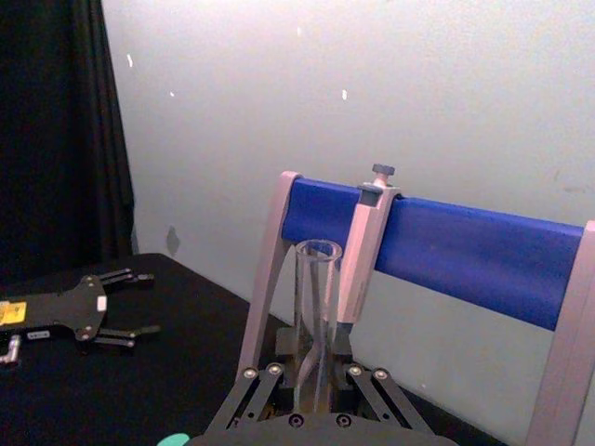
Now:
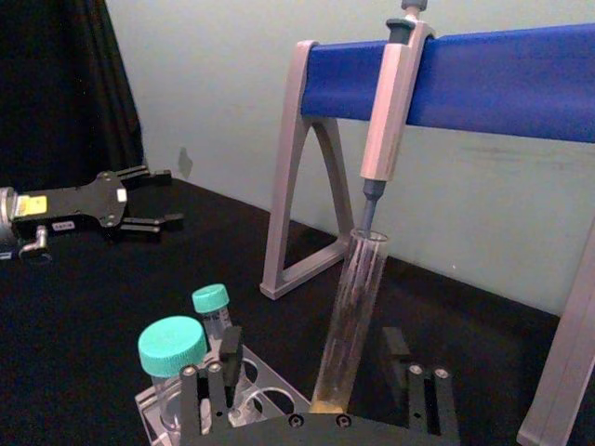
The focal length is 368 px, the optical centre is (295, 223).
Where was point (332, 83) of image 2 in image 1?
[311, 216]
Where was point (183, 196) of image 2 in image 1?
[167, 277]
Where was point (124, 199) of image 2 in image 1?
[103, 307]
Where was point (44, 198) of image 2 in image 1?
[23, 305]
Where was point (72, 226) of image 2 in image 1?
[47, 335]
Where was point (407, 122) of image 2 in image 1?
[375, 268]
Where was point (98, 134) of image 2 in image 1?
[91, 204]
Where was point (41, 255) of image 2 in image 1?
[11, 368]
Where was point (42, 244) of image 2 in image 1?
[13, 358]
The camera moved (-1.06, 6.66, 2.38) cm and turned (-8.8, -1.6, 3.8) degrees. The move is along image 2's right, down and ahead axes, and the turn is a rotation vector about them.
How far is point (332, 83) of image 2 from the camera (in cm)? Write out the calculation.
In image 1: (311, 216)
Lens distortion: small
Without the rotation = (311, 216) rotated by (8.8, 1.6, -3.8) degrees = (319, 157)
Shift in y = 157 - 83 = 74 px
Pixels from centre = 157 - 223 = -66 px
Depth = (focal length · move down - pixels from centre · move ahead) / shift = (368 · 6.66 - (-66) · 2.38) / 74 = (2450.88 - (-157.08)) / 74 = 2607.96 / 74 = 35.2 cm
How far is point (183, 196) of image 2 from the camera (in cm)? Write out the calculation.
In image 1: (167, 277)
Lens distortion: small
Without the rotation = (167, 277) rotated by (8.8, 1.6, -3.8) degrees = (182, 228)
Shift in y = 228 - 196 = 32 px
Pixels from centre = 228 - 223 = 5 px
Depth = (focal length · move down - pixels from centre · move ahead) / shift = (368 · 6.66 - 5 · 2.38) / 32 = (2450.88 - 11.9) / 32 = 2438.98 / 32 = 76.2 cm
